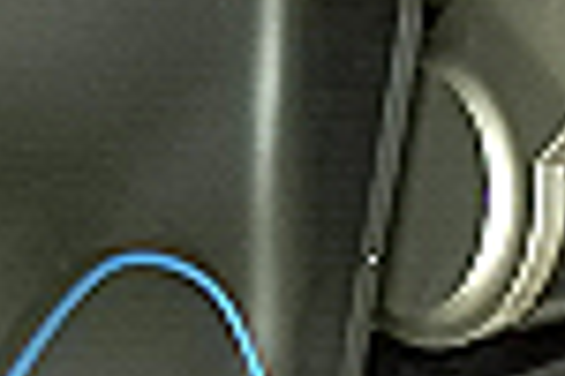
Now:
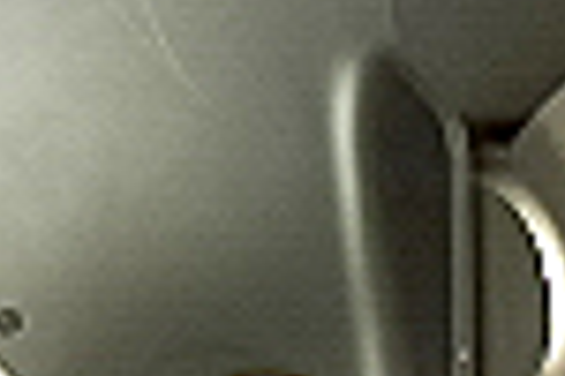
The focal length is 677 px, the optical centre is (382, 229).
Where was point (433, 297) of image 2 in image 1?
[348, 190]
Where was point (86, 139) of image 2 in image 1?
out of view
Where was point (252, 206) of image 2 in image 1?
[146, 42]
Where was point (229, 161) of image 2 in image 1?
out of view
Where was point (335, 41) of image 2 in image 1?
out of view
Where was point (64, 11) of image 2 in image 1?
out of view
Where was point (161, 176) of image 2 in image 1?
out of view
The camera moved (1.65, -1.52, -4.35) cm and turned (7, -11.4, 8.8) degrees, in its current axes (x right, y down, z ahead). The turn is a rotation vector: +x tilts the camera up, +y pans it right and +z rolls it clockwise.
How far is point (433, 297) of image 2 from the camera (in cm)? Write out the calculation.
Match in image 1: (348, 190)
Lens distortion: small
Without the rotation = (348, 190) rotated by (-7, 11.4, -8.8) degrees = (484, 268)
Disparity in x = 484 − 433 = 51 px
Pixels from centre = 484 − 382 = 102 px
Depth = (focal length × move right − pixels from centre × move ahead) ÷ disparity = (677 × 1.65 − 102 × (-4.35)) ÷ 51 = (1117.05 − (-443.7)) ÷ 51 = 1560.75 ÷ 51 = 30.6 cm
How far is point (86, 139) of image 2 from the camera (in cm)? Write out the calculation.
Match in image 1: out of view, so can't triangulate
Depth ≈ 25.8 cm
